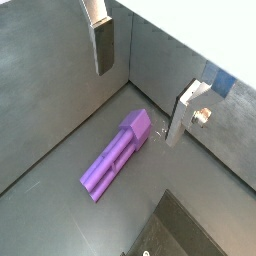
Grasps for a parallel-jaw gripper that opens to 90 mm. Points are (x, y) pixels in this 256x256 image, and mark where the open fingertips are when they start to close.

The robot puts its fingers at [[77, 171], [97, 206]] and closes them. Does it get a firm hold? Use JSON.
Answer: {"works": false, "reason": "off_balance"}

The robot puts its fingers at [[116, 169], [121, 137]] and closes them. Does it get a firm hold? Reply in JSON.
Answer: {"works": false, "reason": "too_narrow"}

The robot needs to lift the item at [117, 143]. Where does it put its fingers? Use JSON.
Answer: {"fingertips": [[105, 142], [128, 168]]}

